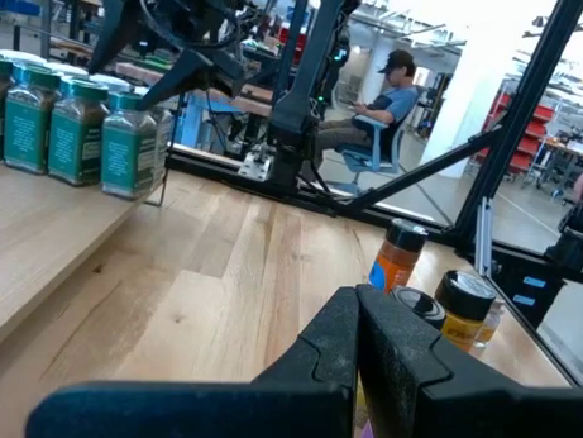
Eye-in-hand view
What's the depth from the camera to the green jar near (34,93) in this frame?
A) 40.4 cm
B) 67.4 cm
A)
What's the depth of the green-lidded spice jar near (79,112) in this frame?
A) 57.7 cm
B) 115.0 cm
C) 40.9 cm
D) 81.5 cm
C)
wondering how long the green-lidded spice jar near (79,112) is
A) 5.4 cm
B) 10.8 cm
B)
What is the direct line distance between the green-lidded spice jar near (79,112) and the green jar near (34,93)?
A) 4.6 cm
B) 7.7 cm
A)
